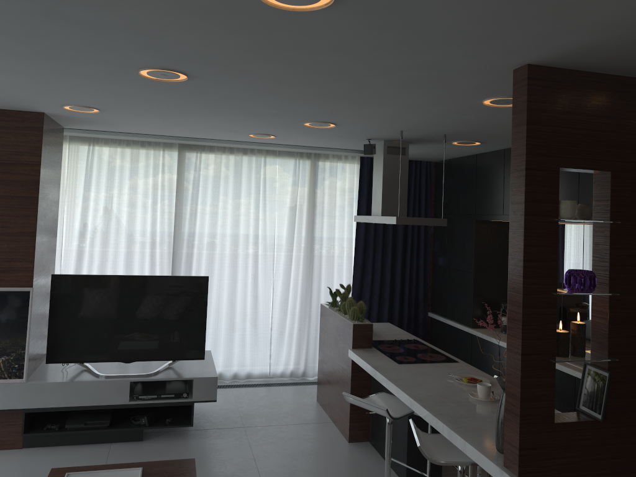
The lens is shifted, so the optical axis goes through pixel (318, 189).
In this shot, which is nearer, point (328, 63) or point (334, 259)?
point (328, 63)

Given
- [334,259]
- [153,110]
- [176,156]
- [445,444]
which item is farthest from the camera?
[334,259]

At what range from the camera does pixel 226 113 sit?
399 cm

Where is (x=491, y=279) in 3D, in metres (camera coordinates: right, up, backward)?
(1.79, -0.93, -5.67)

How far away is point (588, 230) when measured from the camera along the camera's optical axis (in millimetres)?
4747

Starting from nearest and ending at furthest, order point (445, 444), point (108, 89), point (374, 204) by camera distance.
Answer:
point (445, 444)
point (108, 89)
point (374, 204)

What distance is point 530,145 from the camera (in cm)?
242

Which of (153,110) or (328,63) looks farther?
(153,110)

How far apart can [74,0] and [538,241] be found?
2.08 metres

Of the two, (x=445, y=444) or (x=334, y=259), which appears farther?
(x=334, y=259)

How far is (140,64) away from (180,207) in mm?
3337

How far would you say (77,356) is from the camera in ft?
14.4

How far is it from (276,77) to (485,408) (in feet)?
7.33

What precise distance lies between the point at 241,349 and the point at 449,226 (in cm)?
268

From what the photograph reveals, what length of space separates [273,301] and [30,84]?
3.62 m

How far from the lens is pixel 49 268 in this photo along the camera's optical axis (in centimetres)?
472

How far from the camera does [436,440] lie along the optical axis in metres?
3.02

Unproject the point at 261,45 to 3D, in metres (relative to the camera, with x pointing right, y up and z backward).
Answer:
(-0.24, 0.61, -2.33)

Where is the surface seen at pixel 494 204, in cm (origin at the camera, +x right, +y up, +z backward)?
(171, -14, -531)

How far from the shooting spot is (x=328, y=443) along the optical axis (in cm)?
446

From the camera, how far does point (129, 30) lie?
2203mm

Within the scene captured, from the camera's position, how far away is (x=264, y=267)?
20.0 feet

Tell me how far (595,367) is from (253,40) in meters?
2.13
